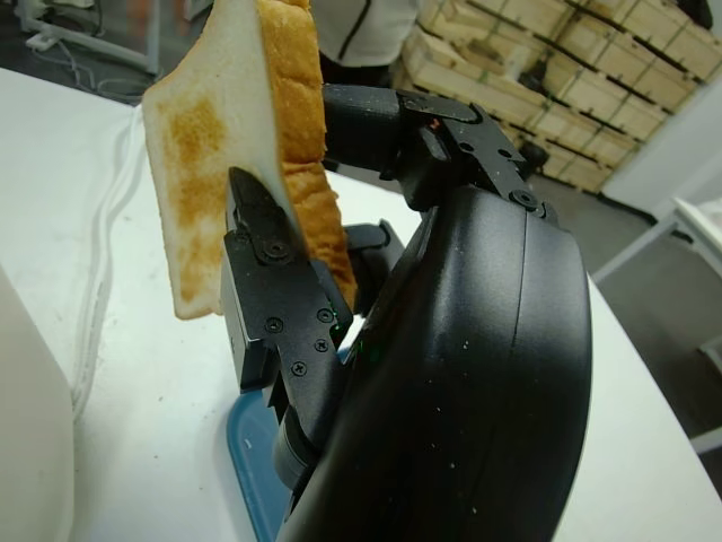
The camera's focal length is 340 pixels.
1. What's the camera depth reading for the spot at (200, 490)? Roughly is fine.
Roughly 20cm.
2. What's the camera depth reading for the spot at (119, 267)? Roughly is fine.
Roughly 27cm.
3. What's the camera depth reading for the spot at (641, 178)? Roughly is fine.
Roughly 302cm.
